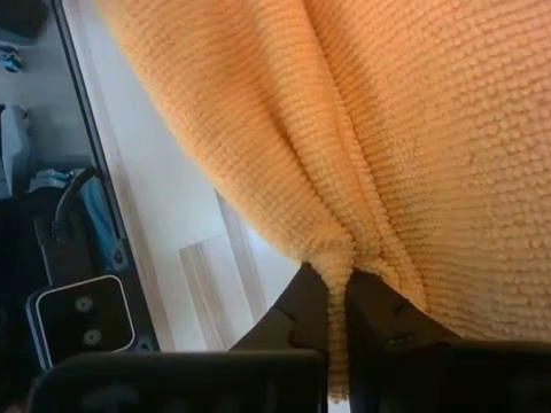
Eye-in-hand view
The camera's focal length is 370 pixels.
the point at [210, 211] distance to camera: 14.4 centimetres
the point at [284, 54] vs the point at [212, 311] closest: the point at [284, 54]
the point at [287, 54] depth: 9.9 centimetres
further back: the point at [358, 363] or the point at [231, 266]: the point at [231, 266]
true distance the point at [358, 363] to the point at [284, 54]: 7.8 centimetres
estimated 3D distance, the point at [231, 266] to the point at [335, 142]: 6.9 centimetres
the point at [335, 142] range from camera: 9.5 centimetres
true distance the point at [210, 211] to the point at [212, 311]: 4.4 centimetres
